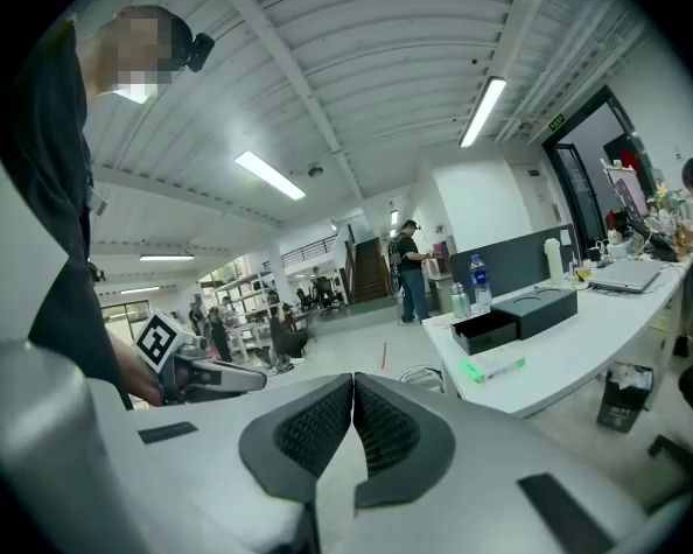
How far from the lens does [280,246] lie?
4.280m

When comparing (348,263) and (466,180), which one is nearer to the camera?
(466,180)

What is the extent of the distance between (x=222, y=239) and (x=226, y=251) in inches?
22.85

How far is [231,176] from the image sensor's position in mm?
2040

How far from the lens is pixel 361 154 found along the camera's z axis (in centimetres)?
237.3

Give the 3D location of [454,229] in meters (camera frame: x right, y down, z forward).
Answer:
(1.614, -0.738, 2.354)

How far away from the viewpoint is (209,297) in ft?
12.601

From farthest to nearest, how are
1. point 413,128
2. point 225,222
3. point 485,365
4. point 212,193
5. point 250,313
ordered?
point 250,313 > point 225,222 > point 212,193 > point 413,128 > point 485,365

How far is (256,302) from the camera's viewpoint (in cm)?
381.0

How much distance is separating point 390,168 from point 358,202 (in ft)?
3.205

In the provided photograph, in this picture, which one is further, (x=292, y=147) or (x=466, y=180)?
(x=466, y=180)

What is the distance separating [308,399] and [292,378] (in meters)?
2.590

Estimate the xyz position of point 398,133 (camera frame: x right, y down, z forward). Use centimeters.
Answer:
(67.1, -193.5, 195.1)

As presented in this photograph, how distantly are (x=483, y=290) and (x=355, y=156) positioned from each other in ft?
8.719

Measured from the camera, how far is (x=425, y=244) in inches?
145.72

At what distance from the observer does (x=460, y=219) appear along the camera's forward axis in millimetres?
2322

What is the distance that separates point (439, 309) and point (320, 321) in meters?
2.549

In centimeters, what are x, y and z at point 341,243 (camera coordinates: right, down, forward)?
(-12.2, -76.7, 395.4)

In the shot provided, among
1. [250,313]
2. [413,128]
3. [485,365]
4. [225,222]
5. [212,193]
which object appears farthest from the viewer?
[250,313]

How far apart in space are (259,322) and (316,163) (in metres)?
3.301

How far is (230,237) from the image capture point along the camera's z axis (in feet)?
11.863

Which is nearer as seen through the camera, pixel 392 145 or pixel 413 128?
pixel 413 128

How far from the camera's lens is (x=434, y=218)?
2895 millimetres
